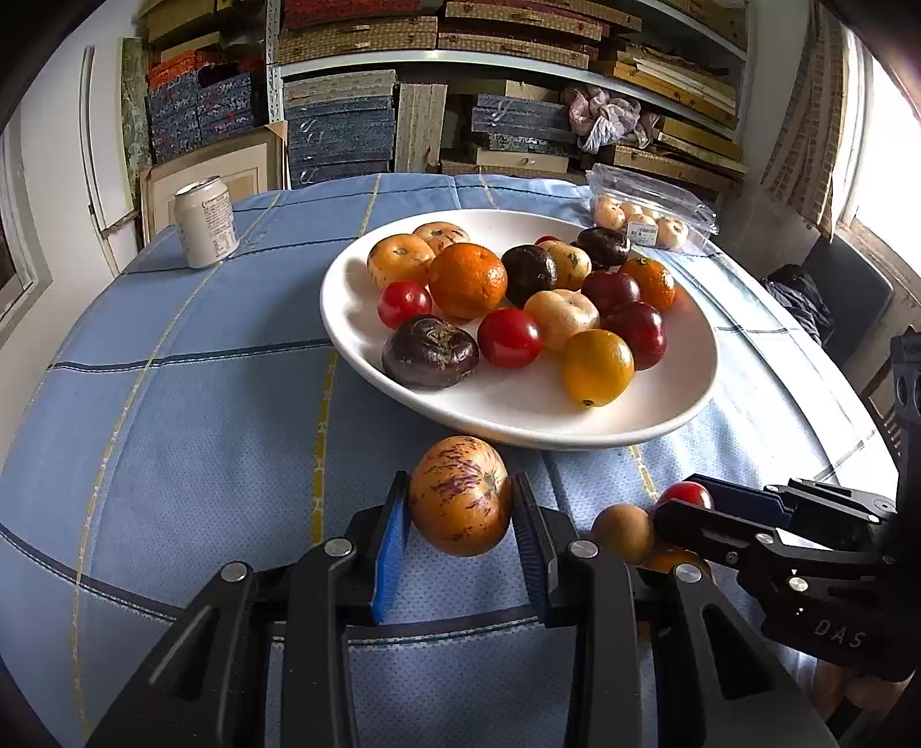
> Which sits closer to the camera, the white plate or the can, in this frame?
white plate
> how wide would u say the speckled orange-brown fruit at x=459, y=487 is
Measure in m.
0.032
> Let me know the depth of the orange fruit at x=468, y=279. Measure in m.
0.191
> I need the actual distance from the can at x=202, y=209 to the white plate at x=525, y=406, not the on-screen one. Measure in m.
0.342
